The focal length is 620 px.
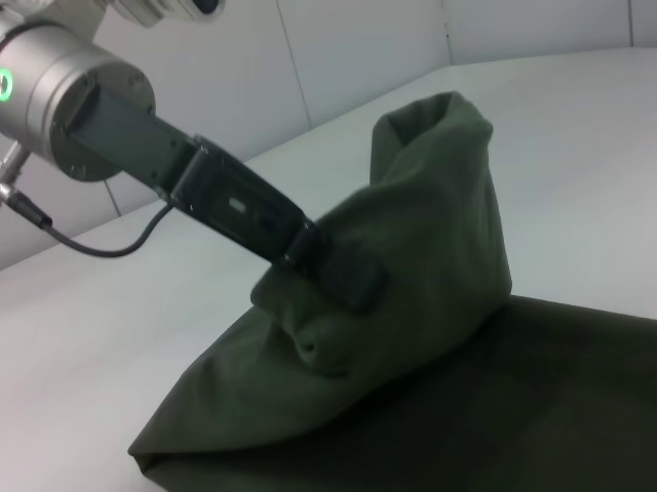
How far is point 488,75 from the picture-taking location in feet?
3.67

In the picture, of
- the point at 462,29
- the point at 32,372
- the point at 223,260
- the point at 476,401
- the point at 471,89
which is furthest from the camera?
the point at 462,29

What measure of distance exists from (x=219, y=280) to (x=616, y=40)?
79.3 centimetres

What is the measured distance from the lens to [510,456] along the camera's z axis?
12.04 inches

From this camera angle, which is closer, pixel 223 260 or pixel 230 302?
pixel 230 302

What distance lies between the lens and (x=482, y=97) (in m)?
0.99

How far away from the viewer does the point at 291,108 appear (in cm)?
108.5

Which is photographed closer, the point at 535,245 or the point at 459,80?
the point at 535,245

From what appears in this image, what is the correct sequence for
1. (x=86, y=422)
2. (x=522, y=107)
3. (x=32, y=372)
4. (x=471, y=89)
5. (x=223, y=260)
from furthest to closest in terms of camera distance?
(x=471, y=89) → (x=522, y=107) → (x=223, y=260) → (x=32, y=372) → (x=86, y=422)

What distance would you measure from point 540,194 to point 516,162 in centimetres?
10.6

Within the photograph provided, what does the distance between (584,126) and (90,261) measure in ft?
2.01

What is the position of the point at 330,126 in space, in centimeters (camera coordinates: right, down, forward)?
(-0.8, -21.5, 109.5)

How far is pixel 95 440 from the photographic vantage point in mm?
422

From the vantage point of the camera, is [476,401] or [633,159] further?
[633,159]

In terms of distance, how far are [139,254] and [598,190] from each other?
50.5 centimetres

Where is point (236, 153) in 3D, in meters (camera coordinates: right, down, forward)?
(-0.162, -0.158, 1.034)

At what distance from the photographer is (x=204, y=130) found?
0.99 m

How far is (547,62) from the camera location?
1.08m

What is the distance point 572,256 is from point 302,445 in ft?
0.81

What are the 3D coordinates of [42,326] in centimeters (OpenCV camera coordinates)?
(-29.0, 7.8, 62.5)

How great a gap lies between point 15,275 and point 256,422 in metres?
0.58

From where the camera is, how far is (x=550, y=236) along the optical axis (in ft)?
1.66

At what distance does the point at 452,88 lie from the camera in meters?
1.10
